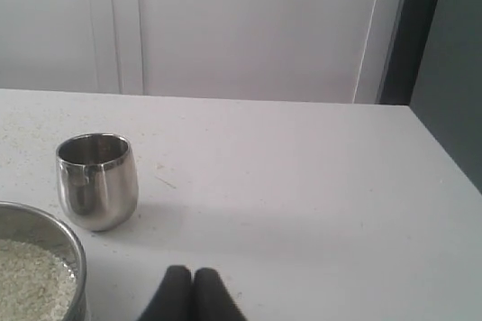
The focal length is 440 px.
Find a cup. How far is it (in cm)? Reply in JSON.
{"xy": [95, 181], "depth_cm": 38.4}
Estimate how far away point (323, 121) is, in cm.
64.1
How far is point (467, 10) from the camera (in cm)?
87.7
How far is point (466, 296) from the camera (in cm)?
34.8
